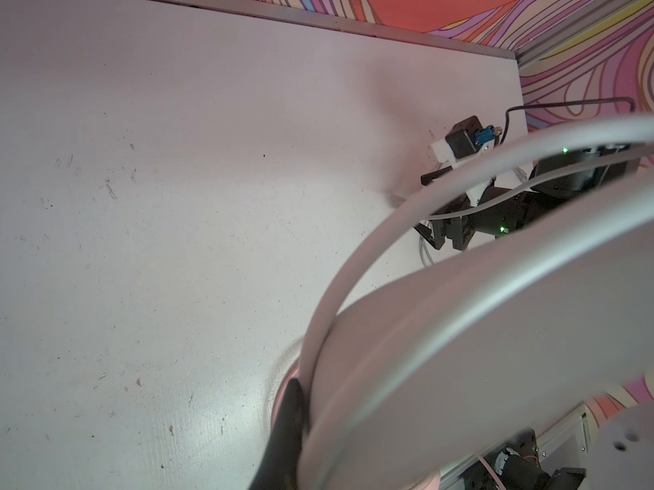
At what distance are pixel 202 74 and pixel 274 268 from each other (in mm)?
248

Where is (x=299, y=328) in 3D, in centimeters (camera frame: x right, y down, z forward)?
(-3.9, 10.7, 37.7)

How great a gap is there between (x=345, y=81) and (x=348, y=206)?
7.22 inches

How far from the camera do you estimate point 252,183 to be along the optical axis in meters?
0.35

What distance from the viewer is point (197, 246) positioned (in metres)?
0.32

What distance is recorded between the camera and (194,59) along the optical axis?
327mm

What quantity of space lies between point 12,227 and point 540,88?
3.175 ft

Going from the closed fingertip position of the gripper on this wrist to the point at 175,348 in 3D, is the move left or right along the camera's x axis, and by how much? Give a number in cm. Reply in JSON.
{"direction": "left", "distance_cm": 16.7}

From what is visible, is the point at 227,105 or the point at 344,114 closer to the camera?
the point at 227,105

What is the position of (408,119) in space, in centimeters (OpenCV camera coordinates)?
(14.1, -20.6, 48.7)

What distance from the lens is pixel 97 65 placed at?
11.03 inches

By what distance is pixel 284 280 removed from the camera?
0.37m

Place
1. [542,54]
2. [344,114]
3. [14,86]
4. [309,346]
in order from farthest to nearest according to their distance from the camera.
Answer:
1. [542,54]
2. [344,114]
3. [14,86]
4. [309,346]

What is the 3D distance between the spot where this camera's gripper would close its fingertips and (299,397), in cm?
1.4

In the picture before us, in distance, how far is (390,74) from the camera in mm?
472

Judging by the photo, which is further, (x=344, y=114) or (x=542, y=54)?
(x=542, y=54)

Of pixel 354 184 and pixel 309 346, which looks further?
pixel 354 184

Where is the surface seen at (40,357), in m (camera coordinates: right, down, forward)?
(-0.281, 0.103, 0.250)

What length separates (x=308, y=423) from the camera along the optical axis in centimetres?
7.4

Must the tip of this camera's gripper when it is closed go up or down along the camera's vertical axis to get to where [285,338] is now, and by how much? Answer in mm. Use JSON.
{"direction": "down", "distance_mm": 67}

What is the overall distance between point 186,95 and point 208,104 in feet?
0.09

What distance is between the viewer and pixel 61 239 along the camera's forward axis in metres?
0.26

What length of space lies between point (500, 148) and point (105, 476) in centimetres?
41.9

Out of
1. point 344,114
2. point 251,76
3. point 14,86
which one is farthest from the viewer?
point 344,114

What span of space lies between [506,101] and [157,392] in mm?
796

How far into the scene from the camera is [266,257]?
36.0cm

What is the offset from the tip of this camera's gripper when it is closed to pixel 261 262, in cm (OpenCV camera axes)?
(-7.8, -2.8, 26.2)
